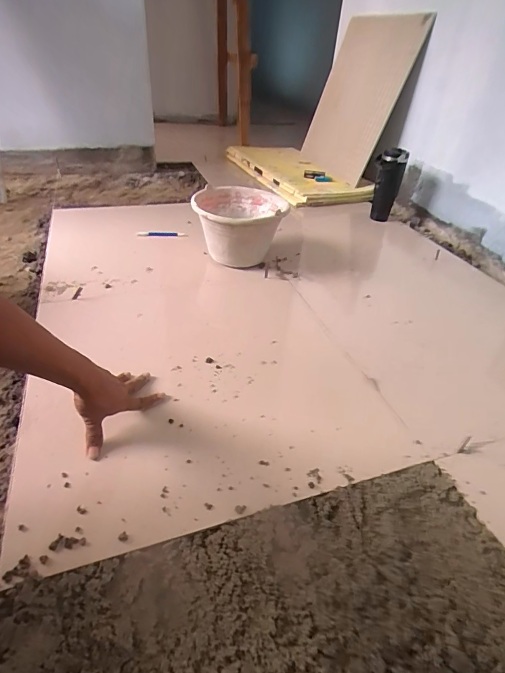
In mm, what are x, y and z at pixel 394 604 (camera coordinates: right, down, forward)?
(161, 305, 440)

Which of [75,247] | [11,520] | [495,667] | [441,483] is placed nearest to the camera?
[495,667]

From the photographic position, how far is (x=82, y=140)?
57.72 inches

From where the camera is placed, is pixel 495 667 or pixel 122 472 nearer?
pixel 495 667

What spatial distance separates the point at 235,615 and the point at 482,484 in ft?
1.31

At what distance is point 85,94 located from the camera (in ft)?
4.40

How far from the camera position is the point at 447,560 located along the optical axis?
488 mm

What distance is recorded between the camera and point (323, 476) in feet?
1.85

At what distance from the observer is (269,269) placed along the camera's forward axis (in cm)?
104.1

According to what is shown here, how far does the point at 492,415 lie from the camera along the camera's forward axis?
693 millimetres

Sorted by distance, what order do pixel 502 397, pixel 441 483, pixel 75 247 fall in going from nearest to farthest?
pixel 441 483
pixel 502 397
pixel 75 247

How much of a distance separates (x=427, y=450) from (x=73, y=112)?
156.4 cm

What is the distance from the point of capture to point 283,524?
0.51 metres

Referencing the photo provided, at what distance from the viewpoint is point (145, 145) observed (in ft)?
5.04

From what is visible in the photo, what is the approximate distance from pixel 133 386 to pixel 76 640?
1.123ft

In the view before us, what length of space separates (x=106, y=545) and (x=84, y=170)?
1.47m

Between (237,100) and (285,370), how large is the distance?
1.71 meters

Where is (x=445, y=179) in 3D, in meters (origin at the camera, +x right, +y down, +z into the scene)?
(0.685, -0.558, 1.375)

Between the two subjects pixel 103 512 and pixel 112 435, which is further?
pixel 112 435

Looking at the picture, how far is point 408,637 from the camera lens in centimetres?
41.9

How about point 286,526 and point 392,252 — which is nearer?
point 286,526

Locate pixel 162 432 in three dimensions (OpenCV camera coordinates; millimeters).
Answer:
(-142, 151, 611)

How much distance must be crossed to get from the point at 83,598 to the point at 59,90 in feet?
5.09
